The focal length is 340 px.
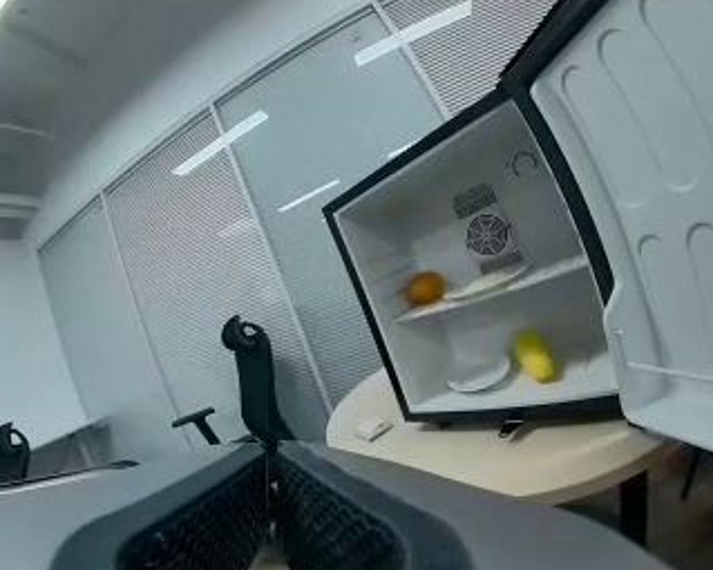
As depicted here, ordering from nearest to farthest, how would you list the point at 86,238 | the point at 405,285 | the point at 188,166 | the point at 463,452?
the point at 463,452, the point at 405,285, the point at 188,166, the point at 86,238

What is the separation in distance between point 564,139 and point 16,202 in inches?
137.87

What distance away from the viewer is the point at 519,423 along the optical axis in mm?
514

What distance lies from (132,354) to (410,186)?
225.5 cm

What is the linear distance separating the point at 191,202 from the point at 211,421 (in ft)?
4.545

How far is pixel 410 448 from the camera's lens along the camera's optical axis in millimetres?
603

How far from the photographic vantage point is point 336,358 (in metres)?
1.722

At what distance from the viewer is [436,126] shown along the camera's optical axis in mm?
1537

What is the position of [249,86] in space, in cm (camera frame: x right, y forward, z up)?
(-56.2, 168.4, 114.1)

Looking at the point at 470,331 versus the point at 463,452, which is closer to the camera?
the point at 463,452

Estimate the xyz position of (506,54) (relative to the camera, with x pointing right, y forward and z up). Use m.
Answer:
(0.765, 1.445, 1.079)

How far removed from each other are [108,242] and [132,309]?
540mm

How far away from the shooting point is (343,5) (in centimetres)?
154.7

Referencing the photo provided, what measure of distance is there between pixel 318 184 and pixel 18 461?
2.001 metres

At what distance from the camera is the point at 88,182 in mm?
1975

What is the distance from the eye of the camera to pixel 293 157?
167.5cm

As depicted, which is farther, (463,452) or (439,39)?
(439,39)

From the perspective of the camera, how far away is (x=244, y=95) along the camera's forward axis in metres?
1.697

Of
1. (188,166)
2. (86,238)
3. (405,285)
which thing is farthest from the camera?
(86,238)

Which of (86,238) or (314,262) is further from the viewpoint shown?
(86,238)

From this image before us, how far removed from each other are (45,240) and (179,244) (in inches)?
63.88

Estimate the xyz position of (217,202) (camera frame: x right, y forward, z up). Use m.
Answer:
(-0.771, 1.769, 0.478)

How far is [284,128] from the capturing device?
166.9 cm
